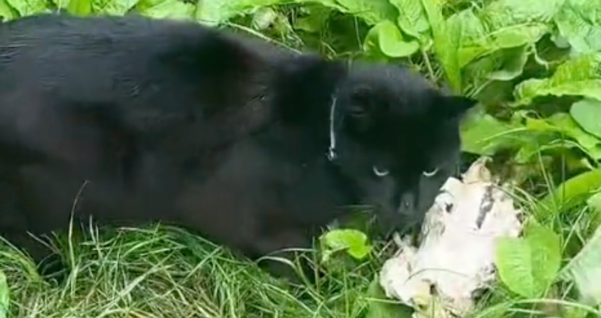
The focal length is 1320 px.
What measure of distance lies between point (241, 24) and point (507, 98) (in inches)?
21.5

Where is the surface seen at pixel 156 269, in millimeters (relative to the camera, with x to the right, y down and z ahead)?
(-243, 186, 2223)

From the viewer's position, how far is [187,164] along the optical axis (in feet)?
7.01

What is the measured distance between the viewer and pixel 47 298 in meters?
2.20

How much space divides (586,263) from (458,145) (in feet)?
0.92

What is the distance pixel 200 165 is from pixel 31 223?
308 mm

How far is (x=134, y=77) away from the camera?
2082 millimetres

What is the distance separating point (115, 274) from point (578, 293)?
2.51 feet

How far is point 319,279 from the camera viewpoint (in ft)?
7.30

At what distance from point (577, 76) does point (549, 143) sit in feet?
0.42

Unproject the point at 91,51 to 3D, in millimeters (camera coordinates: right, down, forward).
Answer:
(-332, -172, 2100)

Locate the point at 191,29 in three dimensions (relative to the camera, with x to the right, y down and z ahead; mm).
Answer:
(-179, -213, 2162)

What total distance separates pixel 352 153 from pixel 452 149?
0.53ft

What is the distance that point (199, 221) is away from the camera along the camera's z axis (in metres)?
2.22

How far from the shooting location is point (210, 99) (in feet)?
6.90

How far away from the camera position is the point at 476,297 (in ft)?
6.91

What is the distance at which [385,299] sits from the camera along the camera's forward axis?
6.89 feet

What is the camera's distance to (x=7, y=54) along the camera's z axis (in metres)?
2.08
